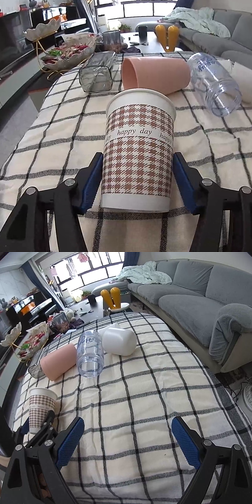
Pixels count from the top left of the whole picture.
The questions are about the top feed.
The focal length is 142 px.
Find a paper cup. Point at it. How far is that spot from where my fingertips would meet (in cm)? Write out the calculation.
Where the fingertips would meet: at (138, 156), depth ≈ 13.1 cm
Paper cup: at (138, 154), depth ≈ 9.3 cm
Forward = object depth - fingertip depth = 9.3 - 13.1 = -3.8 cm
Right of the fingertips ≈ 0.1 cm
Down from the fingertips ≈ -1.1 cm
Distance = sqrt(forward^2 + right^2 + down^2) = sqrt((-3.8)^2 + 0.1^2 + (-1.1)^2) = 4.0 cm
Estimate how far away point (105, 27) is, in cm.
377.9
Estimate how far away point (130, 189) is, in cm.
8.1
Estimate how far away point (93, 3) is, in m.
3.11
